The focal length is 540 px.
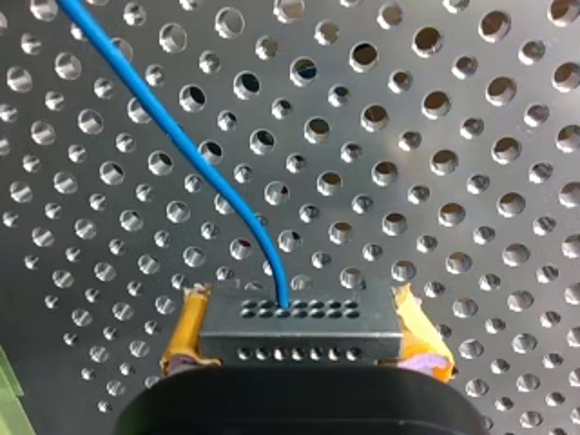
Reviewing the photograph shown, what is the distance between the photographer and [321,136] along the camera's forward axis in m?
0.195

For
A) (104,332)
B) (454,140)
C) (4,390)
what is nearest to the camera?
(454,140)

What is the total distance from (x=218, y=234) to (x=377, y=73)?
8.5cm

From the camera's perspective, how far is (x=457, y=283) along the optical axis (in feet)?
0.682

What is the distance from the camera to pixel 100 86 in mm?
196

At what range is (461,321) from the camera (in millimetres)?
215

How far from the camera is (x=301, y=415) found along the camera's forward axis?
0.077 metres

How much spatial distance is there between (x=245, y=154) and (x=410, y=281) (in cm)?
8.0

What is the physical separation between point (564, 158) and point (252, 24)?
112mm

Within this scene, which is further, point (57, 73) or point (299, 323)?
point (57, 73)

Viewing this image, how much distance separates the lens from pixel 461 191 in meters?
0.193

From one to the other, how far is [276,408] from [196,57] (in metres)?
0.138

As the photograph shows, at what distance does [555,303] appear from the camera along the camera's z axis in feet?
0.677

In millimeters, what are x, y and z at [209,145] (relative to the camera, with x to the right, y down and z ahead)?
(-30, -27, 204)

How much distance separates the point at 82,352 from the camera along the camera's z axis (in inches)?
9.79

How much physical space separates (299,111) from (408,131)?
38 millimetres

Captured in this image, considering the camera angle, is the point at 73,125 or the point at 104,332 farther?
the point at 104,332

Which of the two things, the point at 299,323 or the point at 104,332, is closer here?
the point at 299,323

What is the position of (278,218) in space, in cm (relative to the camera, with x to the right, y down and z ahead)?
(-0.4, 0.0, 20.7)

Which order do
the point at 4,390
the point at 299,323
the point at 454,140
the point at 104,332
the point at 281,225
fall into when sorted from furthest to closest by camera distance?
the point at 4,390 → the point at 104,332 → the point at 281,225 → the point at 454,140 → the point at 299,323

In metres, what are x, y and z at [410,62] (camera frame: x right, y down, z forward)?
(0.039, -0.050, 0.177)

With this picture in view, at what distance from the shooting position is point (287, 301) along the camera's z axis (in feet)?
0.390

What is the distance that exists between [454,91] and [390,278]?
0.073 meters
